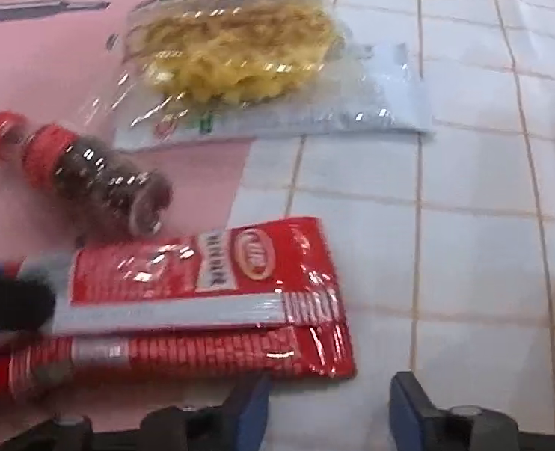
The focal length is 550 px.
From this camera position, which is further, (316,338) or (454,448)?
(316,338)

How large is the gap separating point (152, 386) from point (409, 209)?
0.114 m

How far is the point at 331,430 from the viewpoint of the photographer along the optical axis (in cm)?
16.0

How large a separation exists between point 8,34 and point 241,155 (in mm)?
193

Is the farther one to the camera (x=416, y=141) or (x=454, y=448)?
(x=416, y=141)

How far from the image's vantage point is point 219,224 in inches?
8.25

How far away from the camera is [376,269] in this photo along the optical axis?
195 mm

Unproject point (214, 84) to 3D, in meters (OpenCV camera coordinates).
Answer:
(-0.025, -0.056, 0.217)

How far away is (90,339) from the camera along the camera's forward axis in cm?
16.2

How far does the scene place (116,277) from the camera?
174 mm

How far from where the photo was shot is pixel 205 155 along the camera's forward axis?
23.2cm

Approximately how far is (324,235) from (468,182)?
6.5 centimetres

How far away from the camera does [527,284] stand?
0.188 metres

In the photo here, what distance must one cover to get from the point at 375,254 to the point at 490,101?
0.358ft

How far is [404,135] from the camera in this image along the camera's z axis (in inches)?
9.29

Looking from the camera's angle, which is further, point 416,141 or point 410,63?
point 410,63

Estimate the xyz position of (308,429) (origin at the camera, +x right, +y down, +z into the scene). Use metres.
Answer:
(0.009, 0.061, 0.161)
